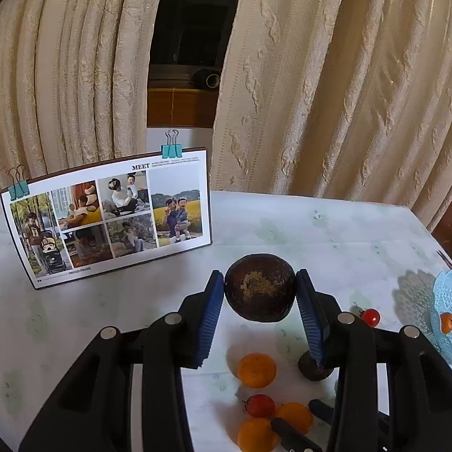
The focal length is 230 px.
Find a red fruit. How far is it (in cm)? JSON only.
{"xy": [258, 405], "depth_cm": 15.6}
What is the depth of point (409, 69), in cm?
42.7
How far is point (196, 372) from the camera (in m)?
0.187
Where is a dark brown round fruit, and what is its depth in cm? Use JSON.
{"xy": [260, 291], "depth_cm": 11.2}
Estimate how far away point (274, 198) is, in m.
0.424
